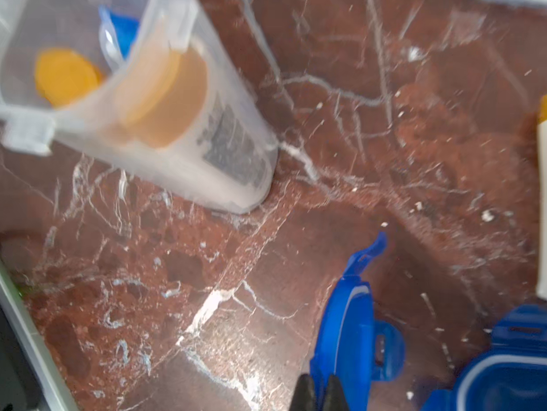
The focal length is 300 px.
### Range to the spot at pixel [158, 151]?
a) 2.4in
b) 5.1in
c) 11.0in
b

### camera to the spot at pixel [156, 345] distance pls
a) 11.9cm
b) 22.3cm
b

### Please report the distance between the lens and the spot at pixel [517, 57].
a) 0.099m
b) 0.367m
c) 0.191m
c

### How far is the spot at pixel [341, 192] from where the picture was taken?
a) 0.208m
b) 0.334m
a

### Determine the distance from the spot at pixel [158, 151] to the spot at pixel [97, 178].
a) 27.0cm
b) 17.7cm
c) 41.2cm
b

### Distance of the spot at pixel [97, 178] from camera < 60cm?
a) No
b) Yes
b

